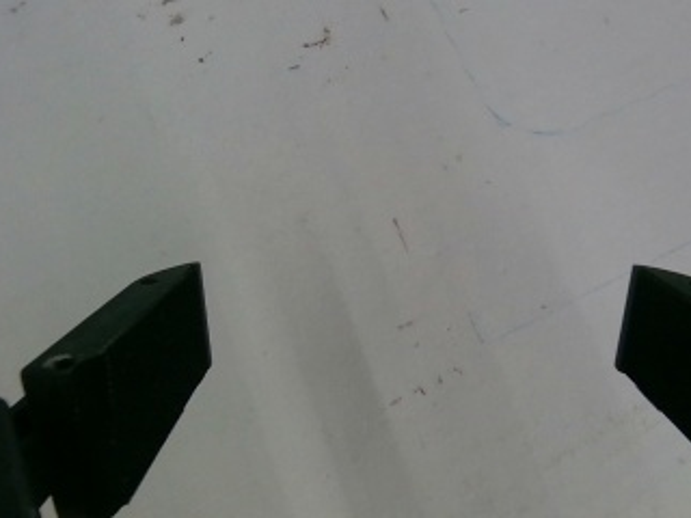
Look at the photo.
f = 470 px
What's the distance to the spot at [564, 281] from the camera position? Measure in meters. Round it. The depth is 0.21 m.
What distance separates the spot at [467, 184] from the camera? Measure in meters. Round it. 0.21 m, roughly.
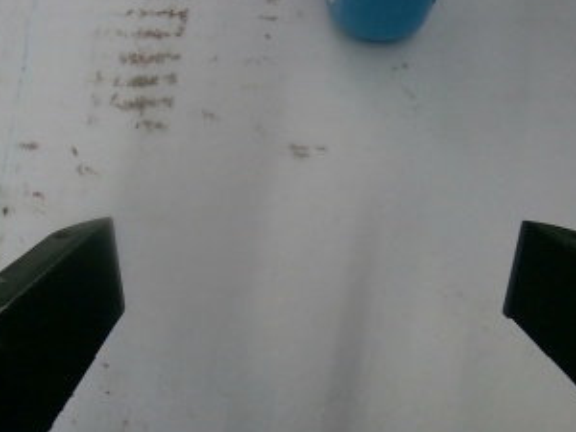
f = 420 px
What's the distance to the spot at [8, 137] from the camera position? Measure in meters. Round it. The depth is 0.19 m.
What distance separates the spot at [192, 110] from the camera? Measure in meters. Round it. 0.19 m, roughly.
